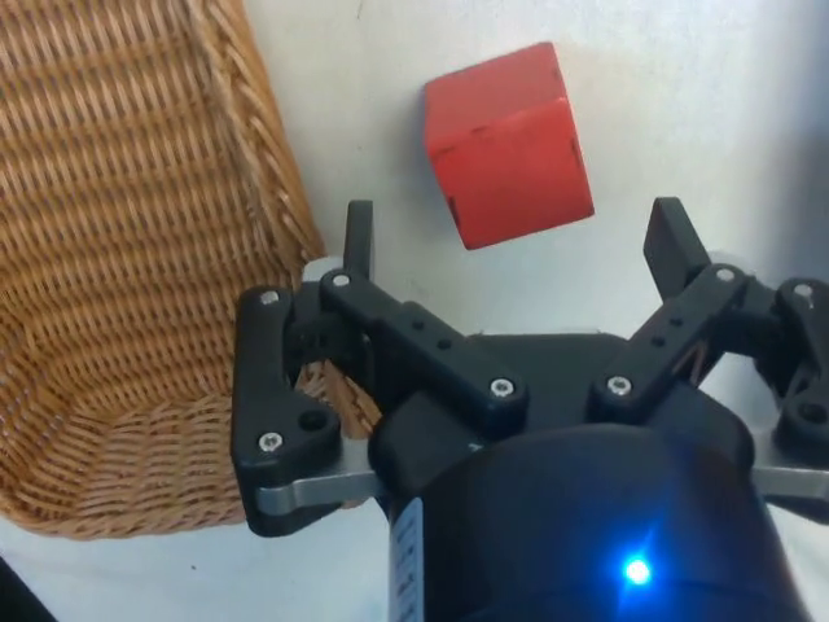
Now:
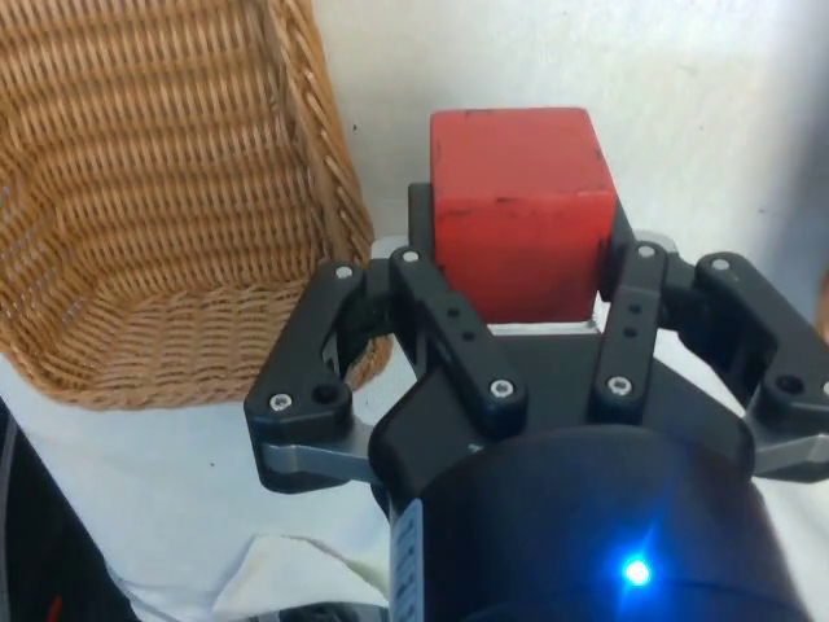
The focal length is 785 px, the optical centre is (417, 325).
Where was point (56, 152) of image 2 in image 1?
[20, 271]
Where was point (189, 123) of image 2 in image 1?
[161, 235]
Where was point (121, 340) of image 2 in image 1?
[102, 459]
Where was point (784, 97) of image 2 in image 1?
[800, 171]
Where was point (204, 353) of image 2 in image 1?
[191, 470]
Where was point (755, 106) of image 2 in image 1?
[770, 182]
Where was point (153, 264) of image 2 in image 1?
[132, 378]
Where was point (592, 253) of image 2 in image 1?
hidden
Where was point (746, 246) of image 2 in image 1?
hidden
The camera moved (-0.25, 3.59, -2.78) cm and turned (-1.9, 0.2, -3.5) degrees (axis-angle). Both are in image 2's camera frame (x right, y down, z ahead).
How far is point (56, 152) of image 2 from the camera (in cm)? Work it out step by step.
Same point in image 1: (20, 271)
Lens distortion: small
Corrected for the turn = (20, 271) rotated by (1.9, -0.2, 3.5) degrees = (20, 220)
Shift in y = 220 − 152 = 68 px
Pixels from centre = 220 − 325 = -105 px
Depth = (focal length × move down − pixels from centre × move ahead) ÷ shift = (785 × 3.59 − (-105) × (-2.78)) ÷ 68 = (2818.15 − 291.9) ÷ 68 = 2526.25 ÷ 68 = 37.2 cm
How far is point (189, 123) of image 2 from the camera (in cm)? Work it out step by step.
Same point in image 1: (161, 235)
Lens distortion: small
Corrected for the turn = (161, 235) rotated by (1.9, -0.2, 3.5) degrees = (164, 193)
Shift in y = 193 − 123 = 70 px
Pixels from centre = 193 − 325 = -132 px
Depth = (focal length × move down − pixels from centre × move ahead) ÷ shift = (785 × 3.59 − (-132) × (-2.78)) ÷ 70 = (2818.15 − 366.96) ÷ 70 = 2451.19 ÷ 70 = 35.0 cm
